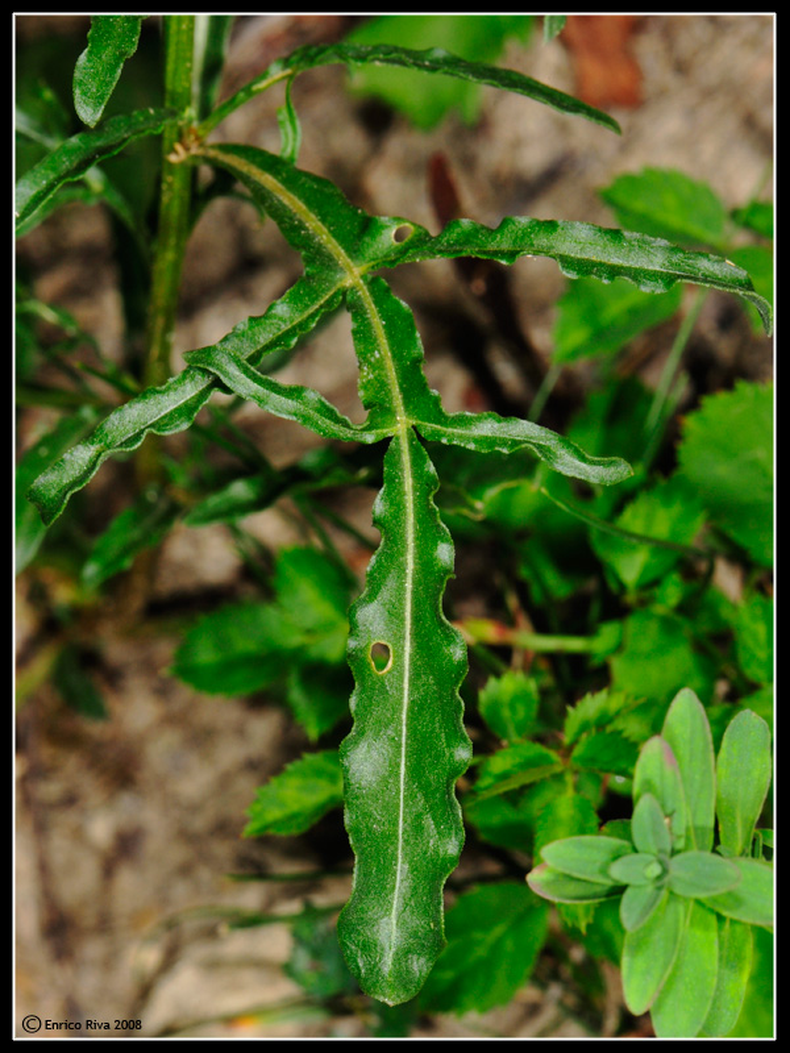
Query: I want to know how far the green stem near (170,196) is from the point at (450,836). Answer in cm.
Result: 6.5cm.
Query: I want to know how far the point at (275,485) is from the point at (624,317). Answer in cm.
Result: 4.7cm.
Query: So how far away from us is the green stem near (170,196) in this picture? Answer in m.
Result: 0.102m.
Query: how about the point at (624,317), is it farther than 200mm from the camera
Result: No.
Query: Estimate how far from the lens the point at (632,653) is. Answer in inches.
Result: 4.6in.
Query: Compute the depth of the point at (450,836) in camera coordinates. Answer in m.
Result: 0.080m.
